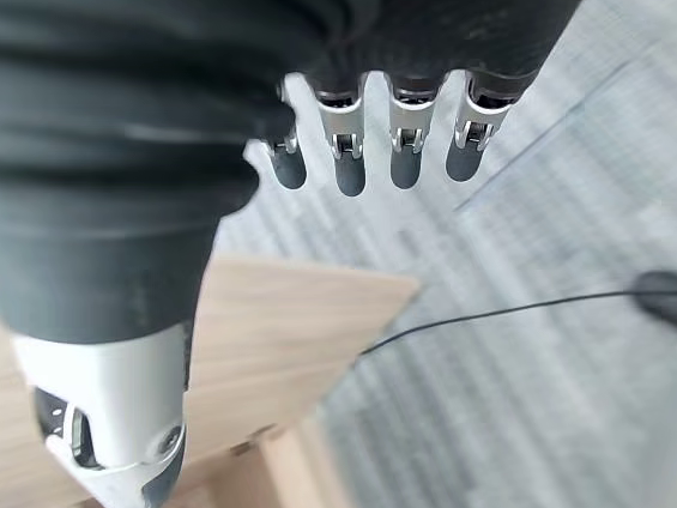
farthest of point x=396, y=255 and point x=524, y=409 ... point x=396, y=255
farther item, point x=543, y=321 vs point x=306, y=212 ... point x=306, y=212
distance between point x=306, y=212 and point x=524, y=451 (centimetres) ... 62.2
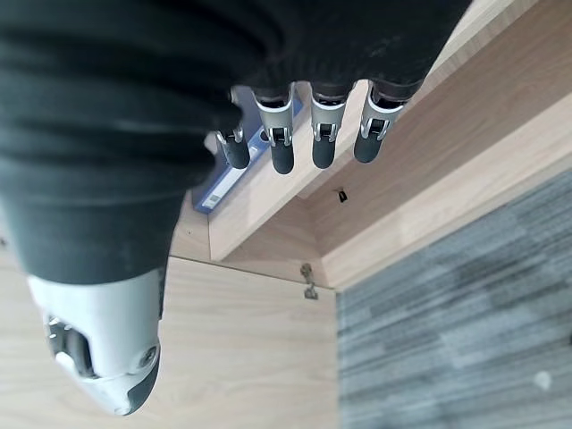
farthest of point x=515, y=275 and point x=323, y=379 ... point x=323, y=379
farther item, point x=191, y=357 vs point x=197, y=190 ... point x=197, y=190
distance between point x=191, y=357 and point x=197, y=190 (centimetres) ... 32.1
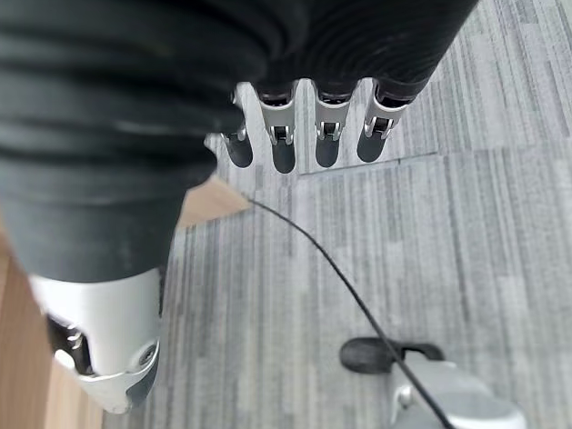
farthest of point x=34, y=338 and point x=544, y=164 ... point x=34, y=338
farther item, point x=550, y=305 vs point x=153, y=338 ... point x=550, y=305
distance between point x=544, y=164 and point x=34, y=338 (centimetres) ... 121.2
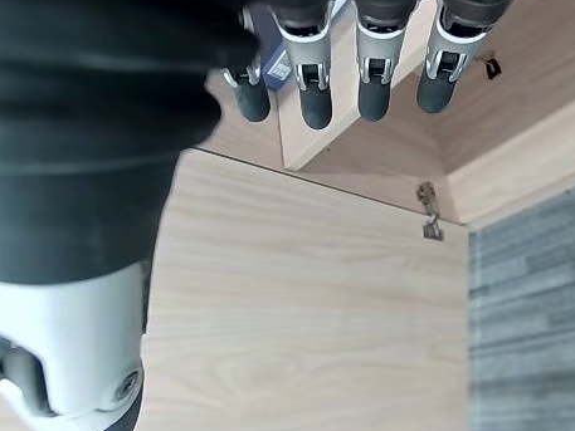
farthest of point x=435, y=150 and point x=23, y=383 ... point x=435, y=150
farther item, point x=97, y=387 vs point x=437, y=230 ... point x=437, y=230
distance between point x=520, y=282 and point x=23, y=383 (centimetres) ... 73.4
